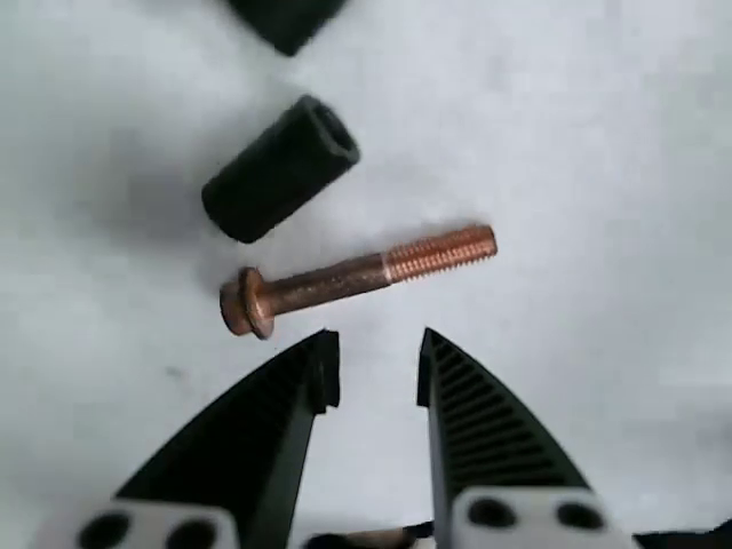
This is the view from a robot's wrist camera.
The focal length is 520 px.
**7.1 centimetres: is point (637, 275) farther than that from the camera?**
Yes

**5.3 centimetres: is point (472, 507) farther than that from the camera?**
Yes

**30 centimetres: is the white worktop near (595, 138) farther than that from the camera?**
No

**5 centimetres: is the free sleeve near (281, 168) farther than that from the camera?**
Yes

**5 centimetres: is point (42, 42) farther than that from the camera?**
Yes

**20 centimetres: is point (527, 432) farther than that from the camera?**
No

